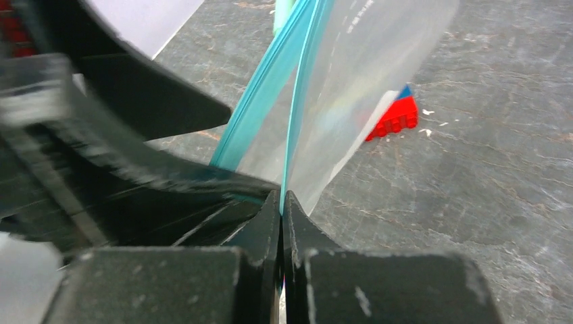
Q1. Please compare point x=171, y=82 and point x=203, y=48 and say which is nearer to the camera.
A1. point x=171, y=82

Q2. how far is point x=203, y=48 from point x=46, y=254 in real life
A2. 17.9 inches

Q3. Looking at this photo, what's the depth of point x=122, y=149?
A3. 3.5 inches

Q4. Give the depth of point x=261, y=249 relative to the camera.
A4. 3.0 inches

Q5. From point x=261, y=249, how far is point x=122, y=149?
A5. 2.1 inches

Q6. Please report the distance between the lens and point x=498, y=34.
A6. 12.6 inches

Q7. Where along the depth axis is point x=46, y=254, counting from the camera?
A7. 19.9 inches

